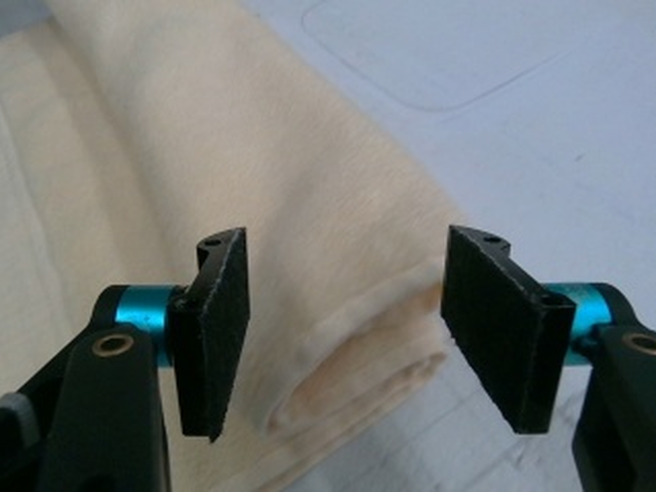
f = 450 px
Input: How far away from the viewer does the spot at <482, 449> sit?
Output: It's roughly 5.6 inches from the lens.
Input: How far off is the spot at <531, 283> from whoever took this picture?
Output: It's roughly 3.2 inches from the lens.
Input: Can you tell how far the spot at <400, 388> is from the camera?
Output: About 5.9 inches.
